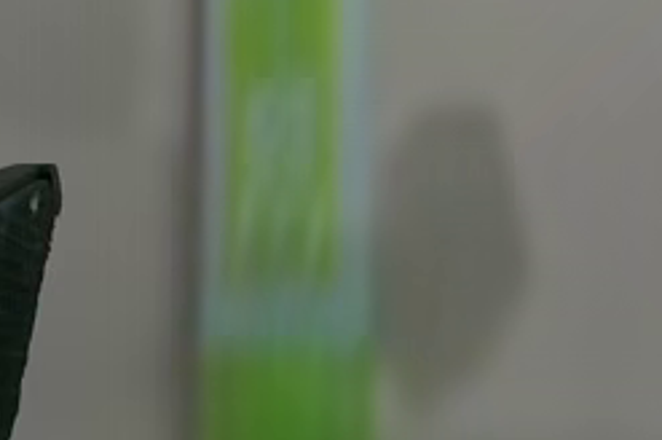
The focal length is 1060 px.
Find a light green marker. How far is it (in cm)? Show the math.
Pixel: (285, 360)
Edges: (198, 217), (369, 215)
Apparent span = sqrt((369 - 198)**2 + (217 - 215)**2) = 171 px
Actual span ~ 2.6 cm
Depth = focal length * actual span / apparent span = 1060 * 2.6 / 171 = 16.1 cm
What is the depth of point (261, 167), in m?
0.162
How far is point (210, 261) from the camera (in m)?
0.161
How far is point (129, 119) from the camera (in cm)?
16.4
